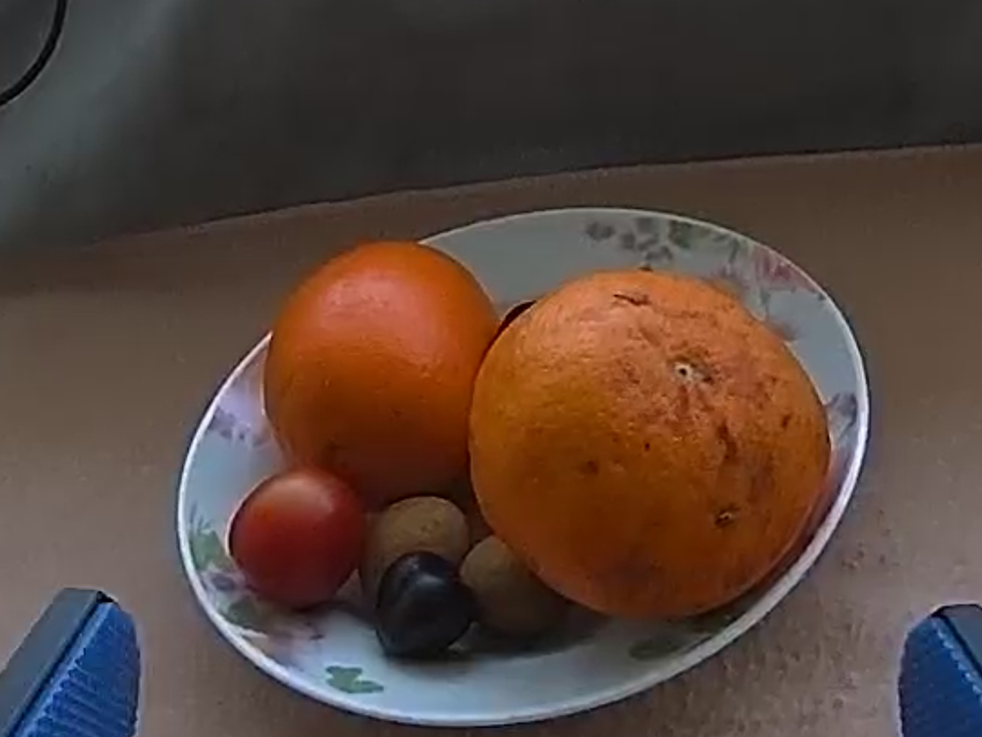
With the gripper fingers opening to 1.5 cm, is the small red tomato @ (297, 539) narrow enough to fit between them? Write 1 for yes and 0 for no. 0
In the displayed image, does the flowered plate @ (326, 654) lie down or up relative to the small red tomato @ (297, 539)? down
